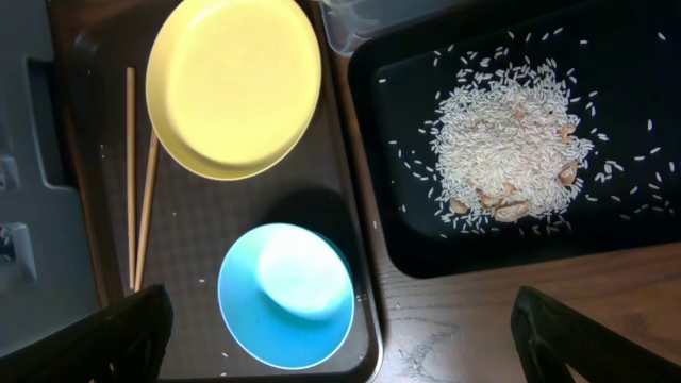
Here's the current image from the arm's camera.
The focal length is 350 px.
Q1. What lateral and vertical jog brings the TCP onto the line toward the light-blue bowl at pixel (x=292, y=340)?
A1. Left: 41 mm; down: 179 mm.

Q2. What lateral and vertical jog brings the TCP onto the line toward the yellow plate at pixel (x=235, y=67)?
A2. Left: 101 mm; up: 40 mm.

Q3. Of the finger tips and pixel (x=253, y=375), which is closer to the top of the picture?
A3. The finger tips.

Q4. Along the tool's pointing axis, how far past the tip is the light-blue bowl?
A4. ~151 mm.

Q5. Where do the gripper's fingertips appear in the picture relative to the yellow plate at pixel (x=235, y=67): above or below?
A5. Below.

